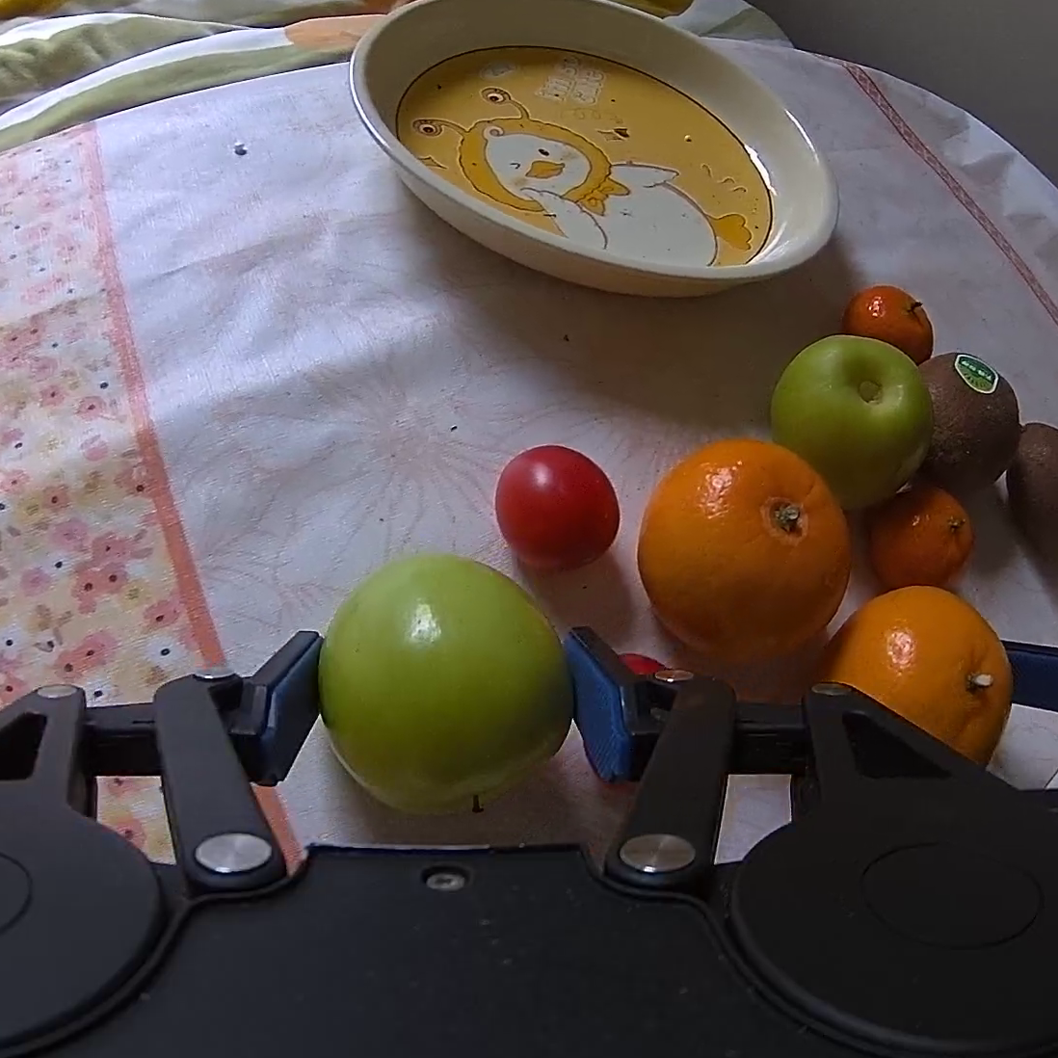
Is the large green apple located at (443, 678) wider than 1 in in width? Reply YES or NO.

YES

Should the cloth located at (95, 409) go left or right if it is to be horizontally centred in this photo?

right

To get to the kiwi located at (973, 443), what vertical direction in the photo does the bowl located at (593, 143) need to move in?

down

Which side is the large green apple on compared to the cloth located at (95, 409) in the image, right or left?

right

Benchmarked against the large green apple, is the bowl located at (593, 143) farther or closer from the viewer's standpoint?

farther

